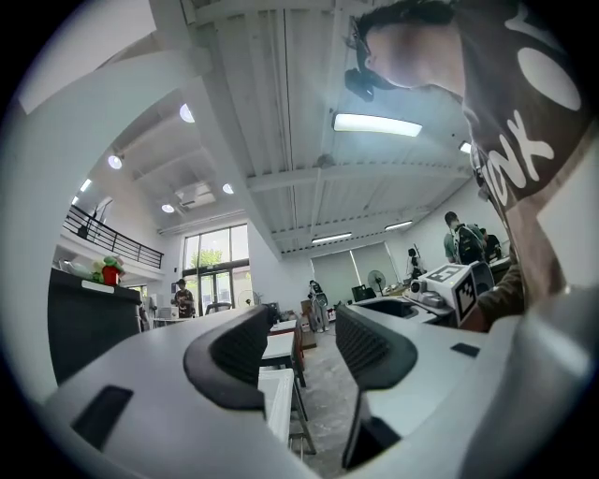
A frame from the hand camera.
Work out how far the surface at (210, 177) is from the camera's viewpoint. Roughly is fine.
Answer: Roughly 4.6 m
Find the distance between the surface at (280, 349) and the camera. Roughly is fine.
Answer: Roughly 1.1 m
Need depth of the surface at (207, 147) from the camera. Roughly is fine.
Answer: Roughly 1.1 m
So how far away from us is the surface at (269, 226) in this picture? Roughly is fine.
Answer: Roughly 3.4 m
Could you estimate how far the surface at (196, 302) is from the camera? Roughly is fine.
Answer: Roughly 4.8 m
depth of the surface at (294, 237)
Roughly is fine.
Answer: Roughly 3.8 m
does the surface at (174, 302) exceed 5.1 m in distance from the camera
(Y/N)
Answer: N
